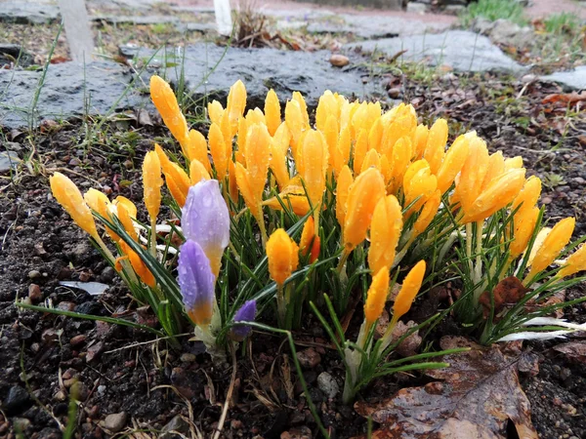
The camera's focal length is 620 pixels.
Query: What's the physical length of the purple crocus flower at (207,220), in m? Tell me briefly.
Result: Probably 0.044 m.
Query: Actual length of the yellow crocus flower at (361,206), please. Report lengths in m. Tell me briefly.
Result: Looks like 0.039 m.
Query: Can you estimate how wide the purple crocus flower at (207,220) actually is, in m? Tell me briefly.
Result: 0.022 m, roughly.
